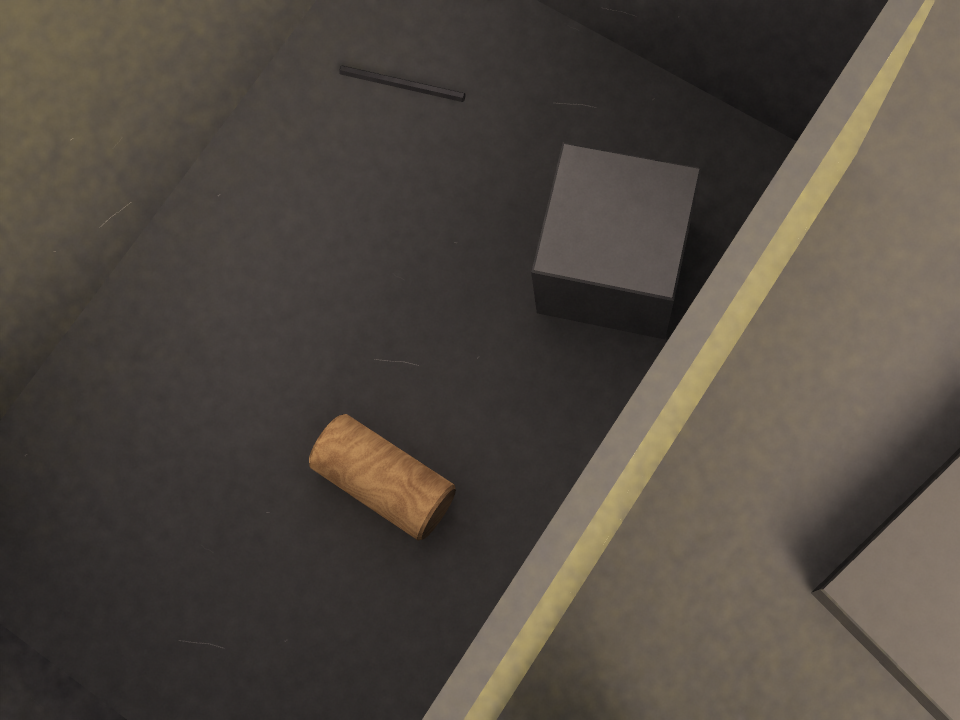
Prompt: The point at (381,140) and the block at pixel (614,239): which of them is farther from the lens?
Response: the point at (381,140)

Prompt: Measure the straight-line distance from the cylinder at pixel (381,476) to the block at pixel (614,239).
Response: 13.1 cm

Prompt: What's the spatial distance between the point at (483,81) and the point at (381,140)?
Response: 5.4 cm

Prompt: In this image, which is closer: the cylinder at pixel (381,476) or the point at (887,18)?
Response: the point at (887,18)

